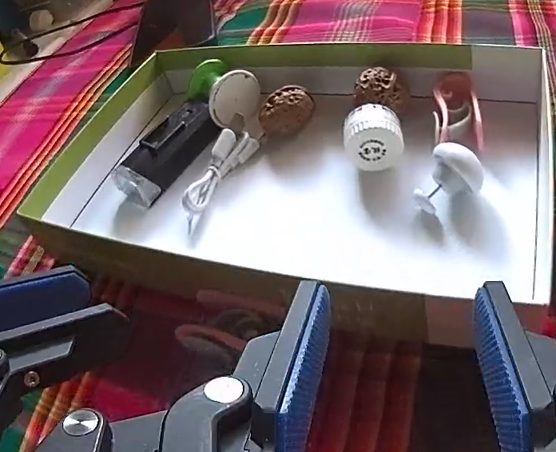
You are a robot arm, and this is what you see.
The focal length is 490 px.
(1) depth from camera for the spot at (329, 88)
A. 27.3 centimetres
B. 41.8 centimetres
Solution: A.
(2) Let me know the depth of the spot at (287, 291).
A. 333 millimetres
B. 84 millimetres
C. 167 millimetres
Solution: C.
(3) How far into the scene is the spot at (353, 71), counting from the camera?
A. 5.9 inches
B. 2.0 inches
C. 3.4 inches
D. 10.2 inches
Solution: D.
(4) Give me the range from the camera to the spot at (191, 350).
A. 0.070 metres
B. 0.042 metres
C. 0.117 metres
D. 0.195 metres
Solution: D.
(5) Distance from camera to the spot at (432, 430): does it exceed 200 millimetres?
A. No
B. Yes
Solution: A.
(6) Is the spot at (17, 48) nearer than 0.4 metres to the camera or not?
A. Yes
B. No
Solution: B.
